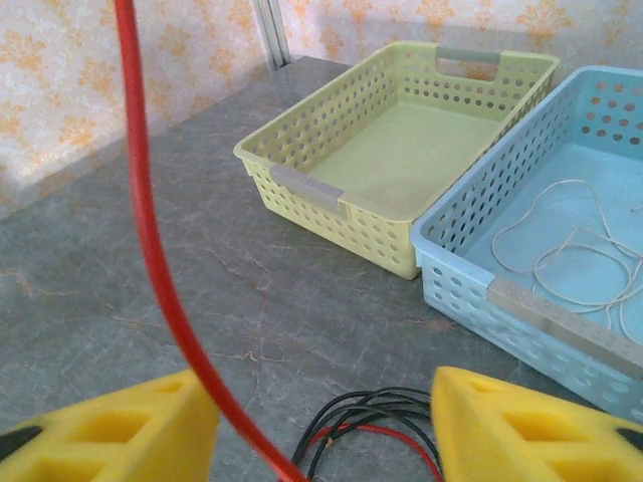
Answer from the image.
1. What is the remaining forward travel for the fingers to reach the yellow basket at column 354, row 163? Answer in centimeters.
39.4 cm ahead.
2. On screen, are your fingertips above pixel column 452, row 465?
Yes.
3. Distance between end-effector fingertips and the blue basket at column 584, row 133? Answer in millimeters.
The gap is 440 mm.
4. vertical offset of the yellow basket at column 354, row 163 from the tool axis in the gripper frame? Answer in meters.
Move 0.053 m down.
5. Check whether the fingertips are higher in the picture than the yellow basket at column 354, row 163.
No.
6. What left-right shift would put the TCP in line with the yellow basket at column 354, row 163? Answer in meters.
Estimate: 0.034 m right.
